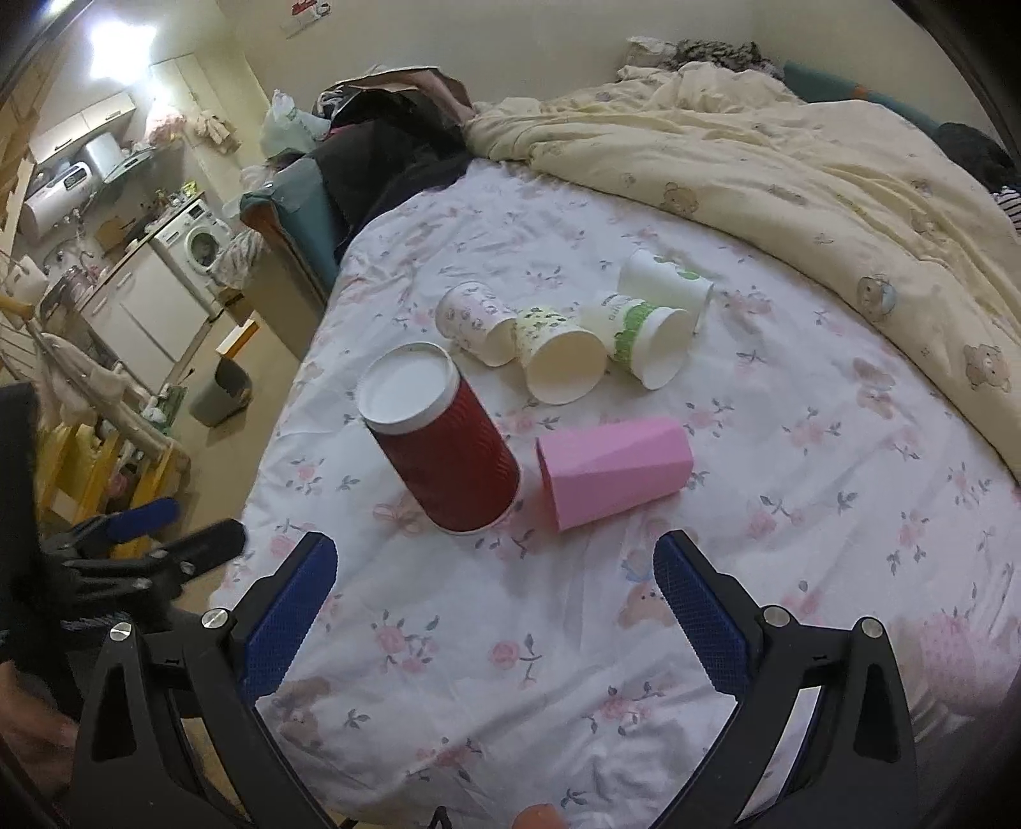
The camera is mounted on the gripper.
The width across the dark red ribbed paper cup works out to six centimetres.
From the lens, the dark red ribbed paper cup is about twenty centimetres away.
